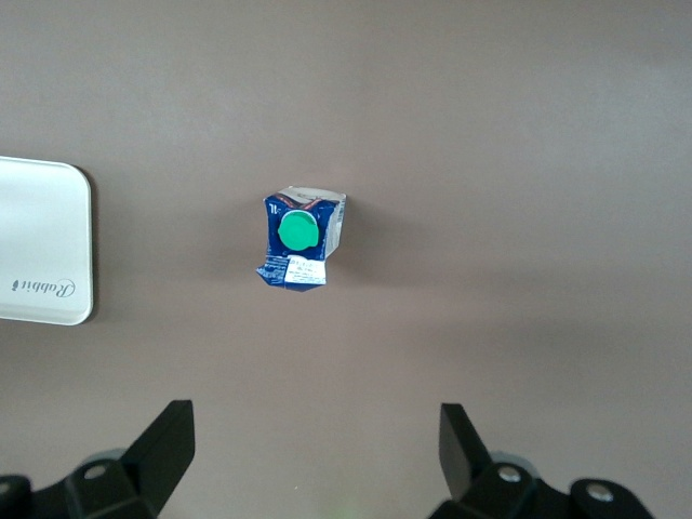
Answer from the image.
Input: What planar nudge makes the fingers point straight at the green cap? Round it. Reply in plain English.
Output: 3 cm left and 6 cm up in the gripper's own frame.
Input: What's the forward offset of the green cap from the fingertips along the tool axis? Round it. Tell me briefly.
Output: Approximately 20 cm.
